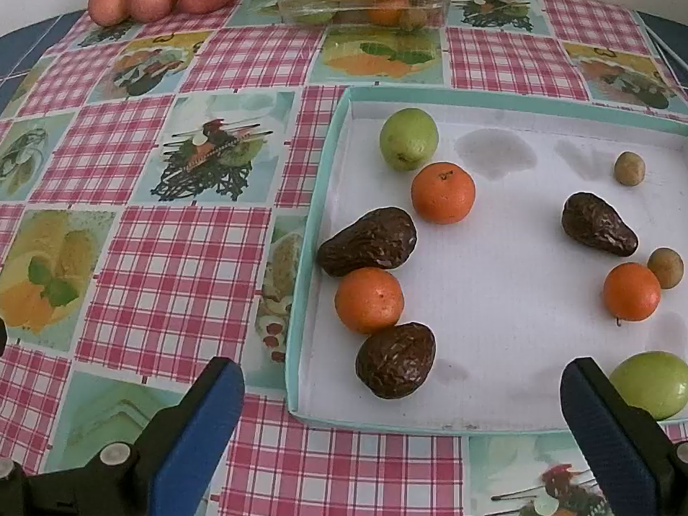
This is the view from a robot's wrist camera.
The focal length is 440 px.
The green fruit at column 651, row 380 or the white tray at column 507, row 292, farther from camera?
the white tray
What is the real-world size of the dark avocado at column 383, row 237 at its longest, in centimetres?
~5.5cm
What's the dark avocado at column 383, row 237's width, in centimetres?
~2.8cm
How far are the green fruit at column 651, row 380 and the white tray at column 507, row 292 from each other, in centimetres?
~9.8cm
